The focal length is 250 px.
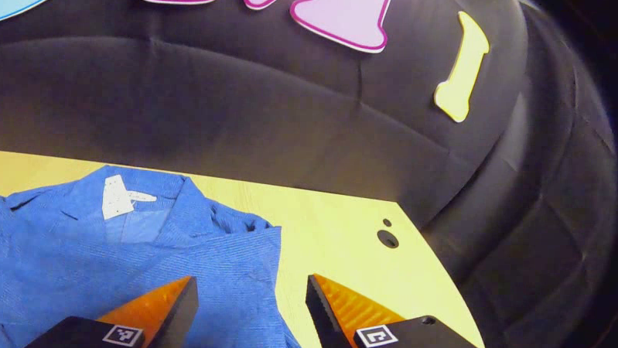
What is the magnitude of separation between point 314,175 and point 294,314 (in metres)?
0.290

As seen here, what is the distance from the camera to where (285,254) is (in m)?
0.337

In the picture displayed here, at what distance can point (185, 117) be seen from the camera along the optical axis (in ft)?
1.081

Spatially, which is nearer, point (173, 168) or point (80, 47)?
point (80, 47)

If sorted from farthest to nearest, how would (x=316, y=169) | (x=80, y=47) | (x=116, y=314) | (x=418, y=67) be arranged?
(x=316, y=169)
(x=418, y=67)
(x=80, y=47)
(x=116, y=314)

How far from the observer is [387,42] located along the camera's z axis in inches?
12.59

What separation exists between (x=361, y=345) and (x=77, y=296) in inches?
10.77

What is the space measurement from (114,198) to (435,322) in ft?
1.286

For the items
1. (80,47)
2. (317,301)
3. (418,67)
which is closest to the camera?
(317,301)

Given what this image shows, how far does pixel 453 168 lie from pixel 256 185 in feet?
1.676

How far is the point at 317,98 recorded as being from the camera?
36.6 cm

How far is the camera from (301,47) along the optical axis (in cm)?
30.7

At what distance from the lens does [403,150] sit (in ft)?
1.599

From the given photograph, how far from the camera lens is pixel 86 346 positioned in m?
0.035

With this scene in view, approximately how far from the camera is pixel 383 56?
1.109 feet

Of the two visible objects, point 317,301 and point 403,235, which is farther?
point 403,235

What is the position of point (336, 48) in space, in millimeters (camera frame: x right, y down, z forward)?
(50, -205, 316)

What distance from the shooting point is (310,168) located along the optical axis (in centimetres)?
46.1

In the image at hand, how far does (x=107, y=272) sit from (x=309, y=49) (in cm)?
41.2

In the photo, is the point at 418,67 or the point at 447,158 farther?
the point at 447,158

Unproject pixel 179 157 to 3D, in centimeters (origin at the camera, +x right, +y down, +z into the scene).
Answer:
(-21.3, -3.5, 36.8)

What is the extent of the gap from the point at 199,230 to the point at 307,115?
253mm

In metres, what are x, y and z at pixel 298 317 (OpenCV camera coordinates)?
(-0.003, 0.195, 0.254)
